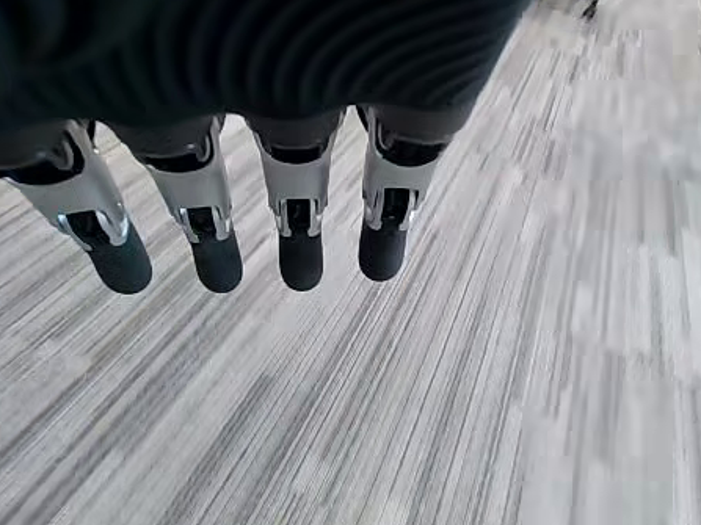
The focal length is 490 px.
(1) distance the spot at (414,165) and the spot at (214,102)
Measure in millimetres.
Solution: roughly 56 mm
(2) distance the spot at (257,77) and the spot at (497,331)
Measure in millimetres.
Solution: roughly 735 mm
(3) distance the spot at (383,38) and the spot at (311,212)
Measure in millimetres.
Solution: roughly 84 mm
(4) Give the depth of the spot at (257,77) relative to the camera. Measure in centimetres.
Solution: Close to 6 cm.
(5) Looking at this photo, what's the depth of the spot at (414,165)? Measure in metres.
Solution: 0.11 m.
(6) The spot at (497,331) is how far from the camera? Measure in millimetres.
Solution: About 747 mm.
